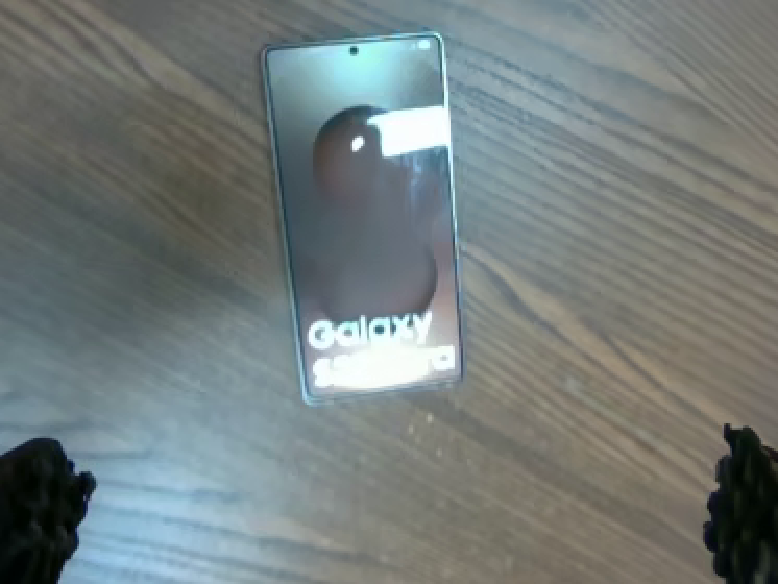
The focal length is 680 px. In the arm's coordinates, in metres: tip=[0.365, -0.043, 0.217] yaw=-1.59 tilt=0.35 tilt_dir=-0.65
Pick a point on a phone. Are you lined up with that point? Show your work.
Phone: pixel (355, 90)
Going straight down, the gripper lands at: (299, 225)
Gap right in the image: about 0.025 m
Gap up in the image: about 0.059 m
Image right, in the arm's axes = (cos(yaw), sin(yaw)) = (cos(-1.59), sin(-1.59)) = (-0.019, -1.000)
Image up, in the arm's axes = (-sin(yaw), cos(yaw)) = (1.000, -0.019)
Move = gap right * image right + gap up * image up = 0.025 * (-0.019, -1.000) + 0.059 * (1.000, -0.019) = (0.059, -0.026) m
New position = tip + move = (0.365, -0.043) + (0.059, -0.026) = (0.424, -0.069) m
Distance to move = sqrt(0.059^2 + (-0.026)^2) = 0.064 m
Lined up (within 0.02 m)? 0.064 >= 0.02, so no
